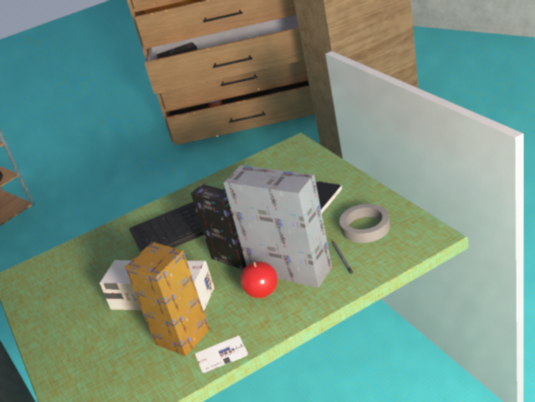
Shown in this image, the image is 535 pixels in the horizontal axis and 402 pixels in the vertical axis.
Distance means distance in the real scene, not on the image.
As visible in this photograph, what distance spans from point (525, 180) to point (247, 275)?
1.573 metres

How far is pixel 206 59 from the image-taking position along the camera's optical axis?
9.735 feet

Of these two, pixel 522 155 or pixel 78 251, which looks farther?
pixel 78 251

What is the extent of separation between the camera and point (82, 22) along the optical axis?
526.6 cm

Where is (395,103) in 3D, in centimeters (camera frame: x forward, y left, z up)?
(164.6, -29.9, 22.7)

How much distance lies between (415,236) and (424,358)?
2.192ft

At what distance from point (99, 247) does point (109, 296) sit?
0.243 m

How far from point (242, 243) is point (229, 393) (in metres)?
0.771

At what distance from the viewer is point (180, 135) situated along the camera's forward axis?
3.277 m

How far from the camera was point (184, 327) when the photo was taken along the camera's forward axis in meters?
1.265

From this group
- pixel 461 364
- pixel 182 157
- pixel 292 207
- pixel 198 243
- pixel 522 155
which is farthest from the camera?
pixel 182 157

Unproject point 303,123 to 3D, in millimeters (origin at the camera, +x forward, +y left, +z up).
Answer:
(3258, -168, 356)

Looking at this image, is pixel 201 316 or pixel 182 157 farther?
pixel 182 157

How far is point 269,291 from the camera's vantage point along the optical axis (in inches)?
53.05

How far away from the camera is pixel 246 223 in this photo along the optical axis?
136.0cm

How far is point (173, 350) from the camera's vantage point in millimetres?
1297

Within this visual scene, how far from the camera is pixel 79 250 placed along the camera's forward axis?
1.636m
